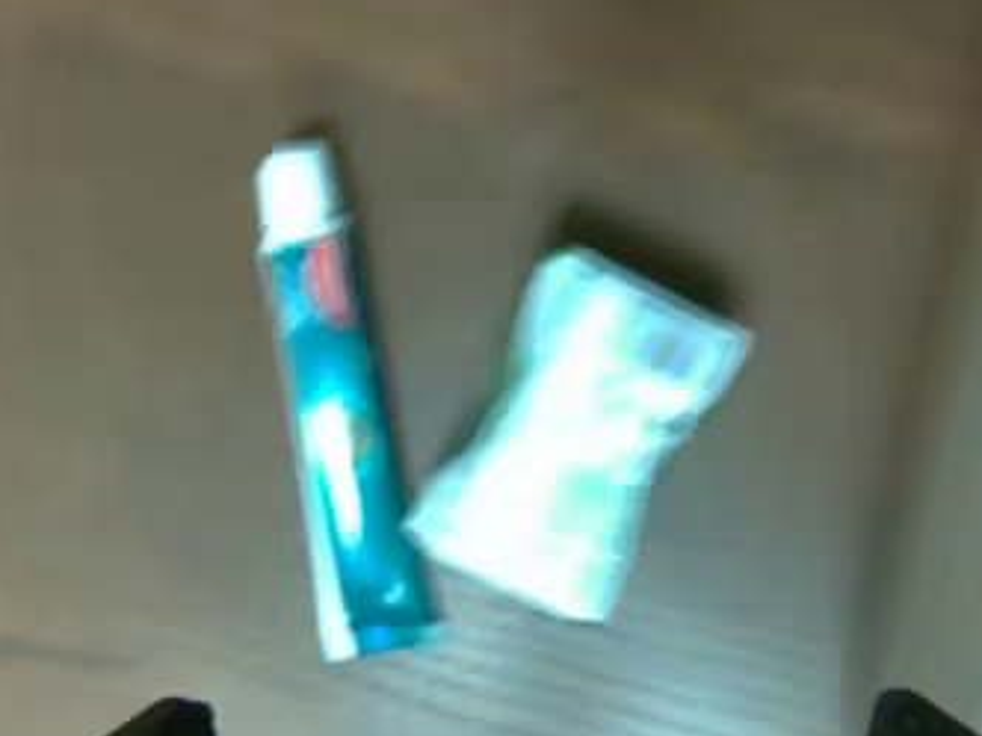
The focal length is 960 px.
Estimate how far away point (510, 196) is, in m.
0.265
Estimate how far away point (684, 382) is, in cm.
23.9
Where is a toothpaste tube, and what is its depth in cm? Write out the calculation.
Position in the image: (368, 568)
Edges: (299, 143), (381, 648)
Span in the image = sqrt((381 - 299)^2 + (648 - 143)^2) = 512 px
Actual span: about 14.5 cm
Depth = focal length * actual span / span in the image = 960 * 14.5 / 512 = 27.2 cm
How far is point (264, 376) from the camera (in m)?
0.281
